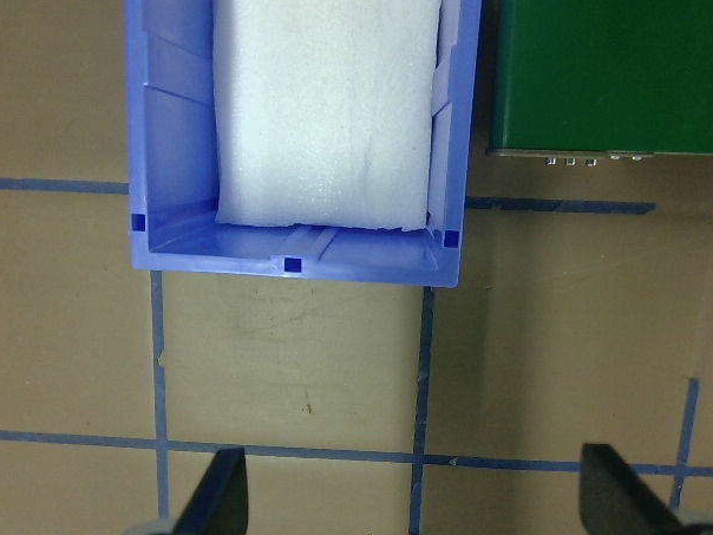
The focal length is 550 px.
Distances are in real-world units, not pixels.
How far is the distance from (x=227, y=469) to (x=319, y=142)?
325 millimetres

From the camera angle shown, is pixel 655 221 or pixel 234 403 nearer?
pixel 655 221

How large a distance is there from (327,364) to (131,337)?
0.585ft

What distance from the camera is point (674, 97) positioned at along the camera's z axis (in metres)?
0.36

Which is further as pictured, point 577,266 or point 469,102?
point 577,266

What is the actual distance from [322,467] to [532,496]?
0.20 meters

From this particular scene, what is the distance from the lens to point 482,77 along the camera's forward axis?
1.420 feet

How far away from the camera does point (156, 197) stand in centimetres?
34.4

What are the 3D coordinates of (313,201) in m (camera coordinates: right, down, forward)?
(-0.034, -0.052, 0.431)

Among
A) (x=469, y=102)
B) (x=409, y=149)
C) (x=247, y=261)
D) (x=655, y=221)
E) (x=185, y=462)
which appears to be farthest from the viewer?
(x=185, y=462)

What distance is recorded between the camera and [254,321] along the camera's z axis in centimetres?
48.9

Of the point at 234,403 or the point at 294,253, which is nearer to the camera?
the point at 294,253

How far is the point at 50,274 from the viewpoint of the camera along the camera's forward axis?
0.49 m

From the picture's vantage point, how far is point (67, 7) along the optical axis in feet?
1.46

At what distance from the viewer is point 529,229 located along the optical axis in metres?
0.46

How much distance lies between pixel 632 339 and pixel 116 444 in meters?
0.48

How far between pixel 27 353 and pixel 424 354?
36.2 centimetres

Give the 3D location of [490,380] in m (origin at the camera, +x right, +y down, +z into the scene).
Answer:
(0.120, 0.102, 0.489)

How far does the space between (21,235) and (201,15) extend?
254mm

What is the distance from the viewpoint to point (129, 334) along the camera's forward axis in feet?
1.63

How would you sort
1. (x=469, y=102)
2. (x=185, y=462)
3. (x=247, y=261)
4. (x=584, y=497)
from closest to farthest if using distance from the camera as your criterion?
(x=584, y=497), (x=469, y=102), (x=247, y=261), (x=185, y=462)

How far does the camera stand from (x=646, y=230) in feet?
1.50

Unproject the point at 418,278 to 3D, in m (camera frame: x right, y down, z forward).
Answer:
(0.037, 0.006, 0.329)
